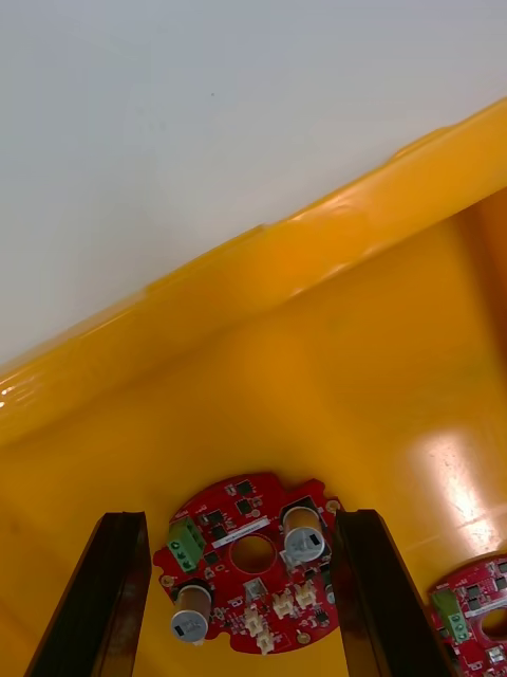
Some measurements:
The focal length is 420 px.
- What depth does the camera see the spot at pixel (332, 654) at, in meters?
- 0.217 meters
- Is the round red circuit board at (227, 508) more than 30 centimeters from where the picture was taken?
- nope
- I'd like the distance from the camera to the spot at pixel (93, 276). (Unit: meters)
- 0.155 meters
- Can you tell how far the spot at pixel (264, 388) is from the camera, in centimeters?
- 16.9 centimeters
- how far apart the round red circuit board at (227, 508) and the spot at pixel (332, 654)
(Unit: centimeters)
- 11.5 centimeters
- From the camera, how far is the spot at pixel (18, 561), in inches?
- 7.6 inches
